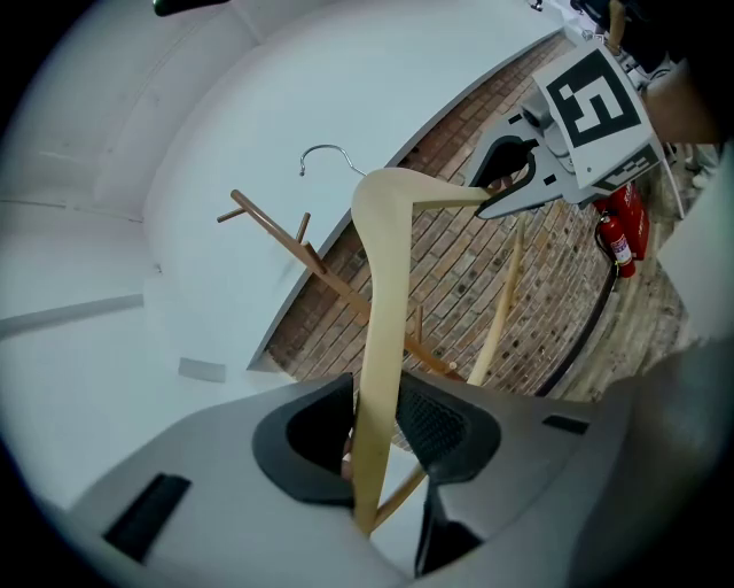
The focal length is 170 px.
### Depth order question: does pixel (333,324) come after pixel (344,185) going away from the camera? Write 1 for yes and 0 for no.
1

### Depth order question: does pixel (388,140) come after pixel (445,285) going away from the camera? Write 1 for yes and 0 for no.
0

### Depth order question: does pixel (333,175) come after pixel (330,389) going away from the camera? Write 1 for yes and 0 for no.
1

### Give me the range from the camera to pixel (343,162). I need it in mm.
about 514 millimetres

### What's the spatial distance between pixel (330,389) and pixel (333,324)? I need it in mm.
about 686 millimetres

